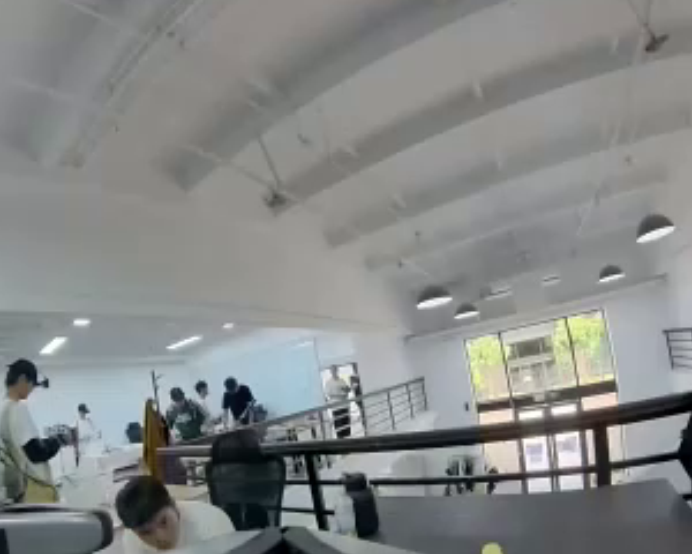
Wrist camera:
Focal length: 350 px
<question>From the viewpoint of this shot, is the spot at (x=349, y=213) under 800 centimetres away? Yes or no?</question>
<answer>yes</answer>
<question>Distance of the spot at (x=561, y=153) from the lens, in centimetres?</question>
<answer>Around 399 centimetres.</answer>
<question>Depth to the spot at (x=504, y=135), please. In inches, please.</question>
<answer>Looks like 150 inches.</answer>
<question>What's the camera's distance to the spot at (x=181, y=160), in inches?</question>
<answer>118 inches.</answer>
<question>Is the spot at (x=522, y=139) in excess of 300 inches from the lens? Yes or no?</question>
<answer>no</answer>
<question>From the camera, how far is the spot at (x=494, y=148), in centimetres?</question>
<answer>The camera is 403 centimetres from the spot at (x=494, y=148).</answer>
